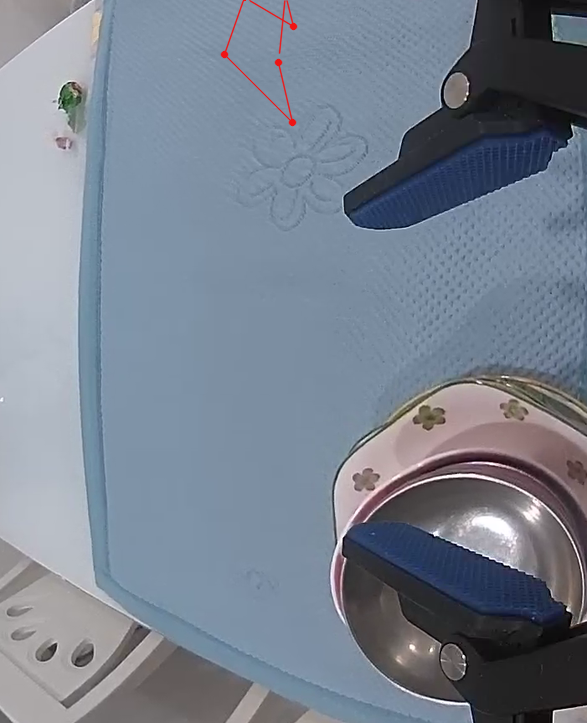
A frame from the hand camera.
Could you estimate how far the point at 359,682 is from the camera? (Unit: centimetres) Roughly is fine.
37 cm
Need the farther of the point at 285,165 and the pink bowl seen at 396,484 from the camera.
the point at 285,165
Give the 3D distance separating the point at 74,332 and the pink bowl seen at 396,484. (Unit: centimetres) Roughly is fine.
44 cm
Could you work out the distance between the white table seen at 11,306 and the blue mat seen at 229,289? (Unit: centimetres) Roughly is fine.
39 cm
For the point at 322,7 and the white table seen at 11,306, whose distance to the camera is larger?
the white table seen at 11,306
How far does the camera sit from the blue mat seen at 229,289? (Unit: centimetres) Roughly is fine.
41 cm
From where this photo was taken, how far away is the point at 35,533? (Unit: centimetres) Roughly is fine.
65 cm
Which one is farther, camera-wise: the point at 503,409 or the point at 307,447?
the point at 307,447
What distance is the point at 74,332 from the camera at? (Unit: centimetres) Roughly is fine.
54 cm
